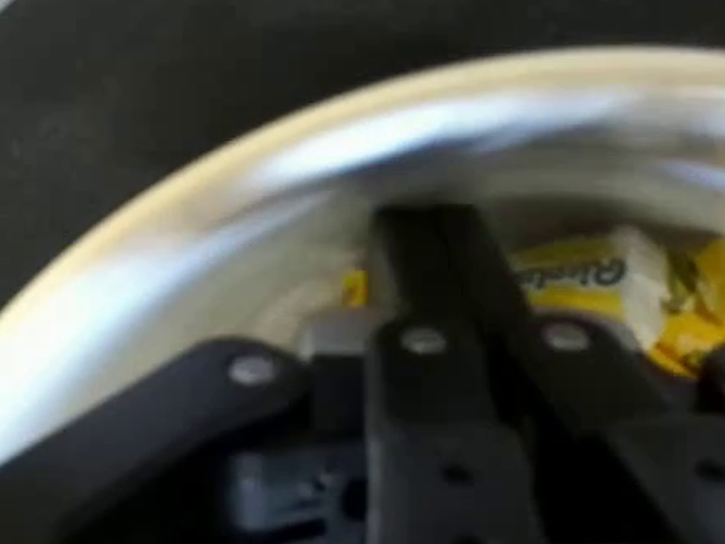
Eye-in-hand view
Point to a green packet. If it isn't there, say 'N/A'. N/A
From where this photo was taken, how far away is the candy at (613, 281)? If it isn't there, say 'N/A'. 17.1 centimeters.
